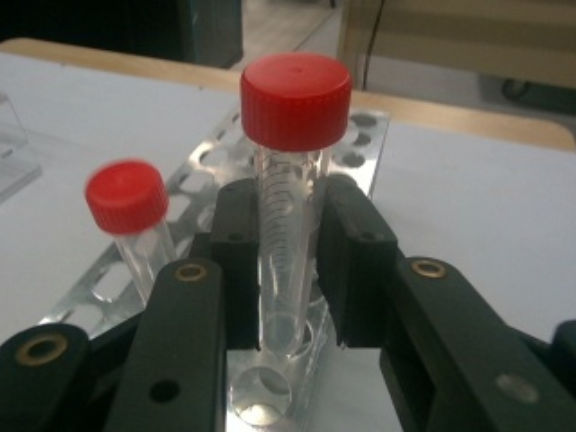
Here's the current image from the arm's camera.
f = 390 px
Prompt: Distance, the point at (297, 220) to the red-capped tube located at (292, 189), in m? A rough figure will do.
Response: About 0.01 m apart.

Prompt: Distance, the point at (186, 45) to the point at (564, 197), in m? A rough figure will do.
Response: About 1.51 m apart.

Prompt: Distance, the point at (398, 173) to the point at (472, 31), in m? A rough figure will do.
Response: About 1.27 m apart.

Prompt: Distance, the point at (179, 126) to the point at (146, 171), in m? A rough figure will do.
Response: About 0.30 m apart.

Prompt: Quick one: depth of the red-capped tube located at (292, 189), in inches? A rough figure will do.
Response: I'd say 3 in.

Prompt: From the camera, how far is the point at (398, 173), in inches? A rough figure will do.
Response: The point at (398, 173) sits about 13 in away.

